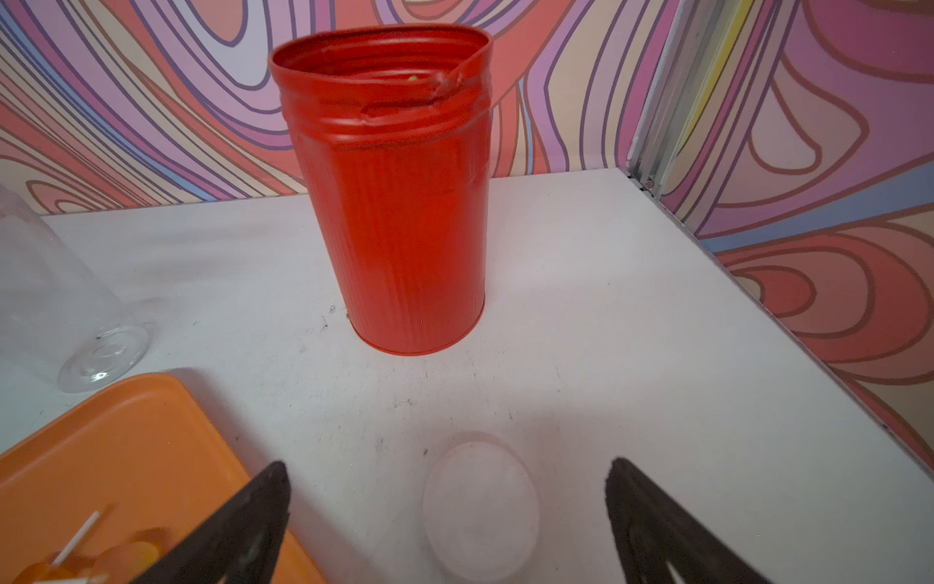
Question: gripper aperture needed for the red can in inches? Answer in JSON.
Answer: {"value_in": 3.6}

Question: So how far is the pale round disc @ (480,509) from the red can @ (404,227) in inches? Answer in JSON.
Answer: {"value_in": 5.0}

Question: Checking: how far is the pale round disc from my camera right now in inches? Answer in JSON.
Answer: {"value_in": 5.8}

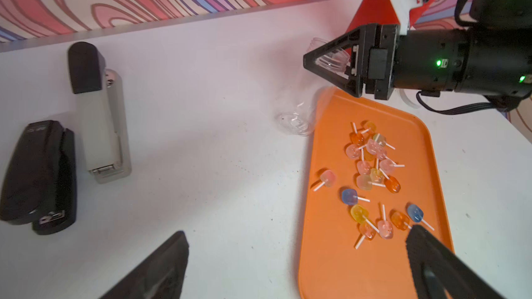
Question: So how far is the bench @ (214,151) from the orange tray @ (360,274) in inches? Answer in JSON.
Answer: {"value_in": 9.2}

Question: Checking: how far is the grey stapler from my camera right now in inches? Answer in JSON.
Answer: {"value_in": 8.6}

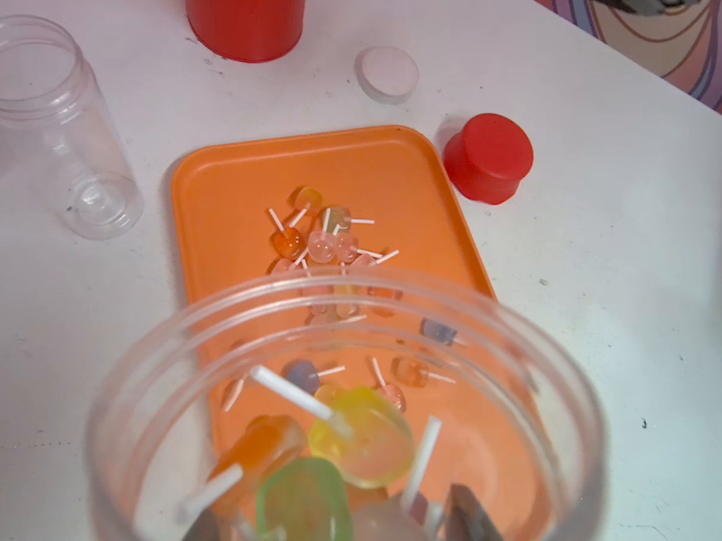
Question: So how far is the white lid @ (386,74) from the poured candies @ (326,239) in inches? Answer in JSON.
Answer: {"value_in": 7.2}

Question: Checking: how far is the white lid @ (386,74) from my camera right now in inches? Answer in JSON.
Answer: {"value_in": 14.8}

